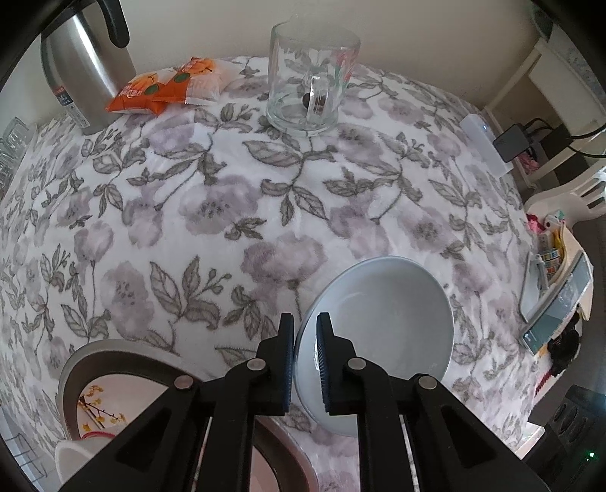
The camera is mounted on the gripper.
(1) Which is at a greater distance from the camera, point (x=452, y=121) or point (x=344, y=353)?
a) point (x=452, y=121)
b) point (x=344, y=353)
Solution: a
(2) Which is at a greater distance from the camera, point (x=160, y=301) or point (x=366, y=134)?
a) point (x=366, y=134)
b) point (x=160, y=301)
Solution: a
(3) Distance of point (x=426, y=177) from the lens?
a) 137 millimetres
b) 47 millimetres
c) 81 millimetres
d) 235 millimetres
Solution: d
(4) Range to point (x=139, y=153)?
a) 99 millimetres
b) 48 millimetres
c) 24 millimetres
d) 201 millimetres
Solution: d
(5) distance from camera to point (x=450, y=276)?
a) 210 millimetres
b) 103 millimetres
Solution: a
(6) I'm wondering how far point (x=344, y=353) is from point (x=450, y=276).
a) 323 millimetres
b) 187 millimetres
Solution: b
